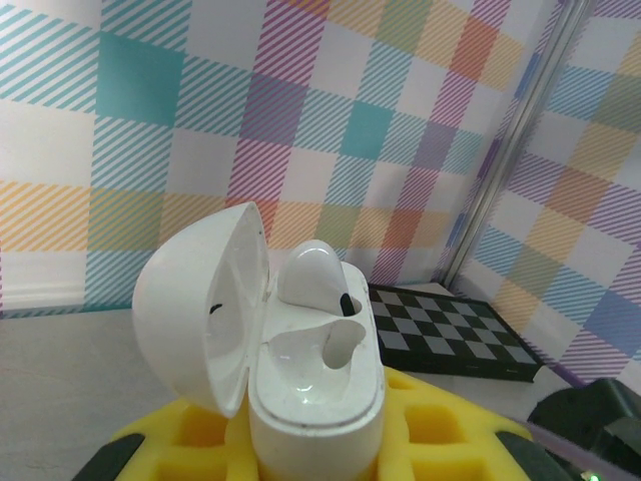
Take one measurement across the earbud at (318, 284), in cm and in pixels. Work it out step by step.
Actual size ~ 1.2 cm
Edge pixels: (313, 308), (328, 246)
Apparent size = sqrt((328 - 313)**2 + (308 - 246)**2) = 64 px
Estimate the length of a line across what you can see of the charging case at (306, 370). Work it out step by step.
Actual size ~ 4.5 cm
Edge pixels: (172, 238), (380, 443)
Apparent size = sqrt((380 - 172)**2 + (443 - 238)**2) = 292 px
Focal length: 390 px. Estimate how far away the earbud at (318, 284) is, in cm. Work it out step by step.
Distance = focal length * actual size / apparent size = 390 * 1.2 / 64 = 7.3 cm
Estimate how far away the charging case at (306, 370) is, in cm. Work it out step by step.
Distance = focal length * actual size / apparent size = 390 * 4.5 / 292 = 6.0 cm
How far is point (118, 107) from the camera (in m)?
0.450
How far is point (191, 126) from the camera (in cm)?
50.3
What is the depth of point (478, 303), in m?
0.791
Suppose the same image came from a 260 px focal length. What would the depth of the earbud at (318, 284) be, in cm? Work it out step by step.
Distance = focal length * actual size / apparent size = 260 * 1.2 / 64 = 4.9 cm
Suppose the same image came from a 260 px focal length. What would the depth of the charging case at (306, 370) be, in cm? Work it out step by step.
Distance = focal length * actual size / apparent size = 260 * 4.5 / 292 = 4.0 cm
